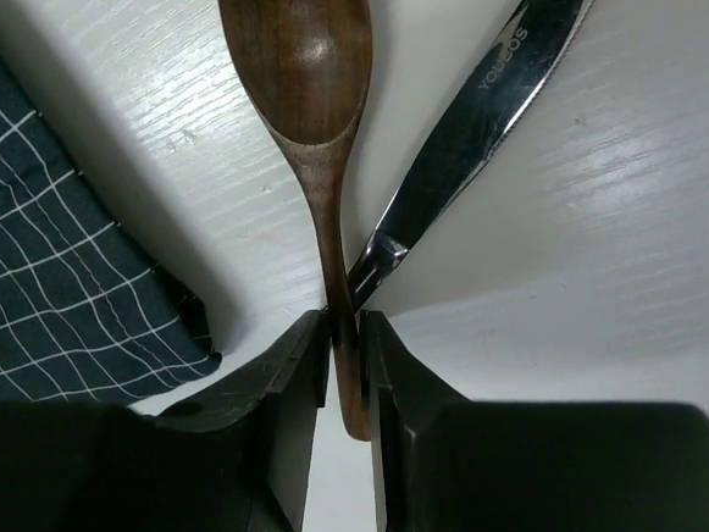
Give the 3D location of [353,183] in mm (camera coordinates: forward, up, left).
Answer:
(129, 22, 0)

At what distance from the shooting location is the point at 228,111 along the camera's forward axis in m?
0.124

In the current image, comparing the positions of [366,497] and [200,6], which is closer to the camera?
[200,6]

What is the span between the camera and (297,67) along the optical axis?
0.345 feet

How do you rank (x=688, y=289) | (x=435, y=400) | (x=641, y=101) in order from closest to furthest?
(x=435, y=400)
(x=641, y=101)
(x=688, y=289)

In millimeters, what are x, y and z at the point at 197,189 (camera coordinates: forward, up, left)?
(138, 22, 45)

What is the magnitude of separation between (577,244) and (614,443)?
0.107 m

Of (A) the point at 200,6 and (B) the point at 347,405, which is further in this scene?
(B) the point at 347,405

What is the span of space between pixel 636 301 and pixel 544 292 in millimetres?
26

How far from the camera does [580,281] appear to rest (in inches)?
5.29

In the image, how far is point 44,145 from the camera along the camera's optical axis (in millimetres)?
125

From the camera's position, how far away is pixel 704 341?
13.9 centimetres

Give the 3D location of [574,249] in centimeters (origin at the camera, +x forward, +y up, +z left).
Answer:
(13.0, 0.5, -6.0)

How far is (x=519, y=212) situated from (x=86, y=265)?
0.416ft

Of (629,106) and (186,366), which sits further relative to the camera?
(186,366)

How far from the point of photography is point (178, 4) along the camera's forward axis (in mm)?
112

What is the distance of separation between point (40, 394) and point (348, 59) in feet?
0.589

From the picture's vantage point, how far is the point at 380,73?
11.3cm

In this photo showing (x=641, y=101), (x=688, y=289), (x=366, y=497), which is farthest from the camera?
(x=366, y=497)

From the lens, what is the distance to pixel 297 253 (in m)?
0.145

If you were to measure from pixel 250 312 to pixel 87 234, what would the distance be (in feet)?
0.177

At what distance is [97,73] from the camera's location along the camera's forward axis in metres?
0.124

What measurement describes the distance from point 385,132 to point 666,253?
0.082 m
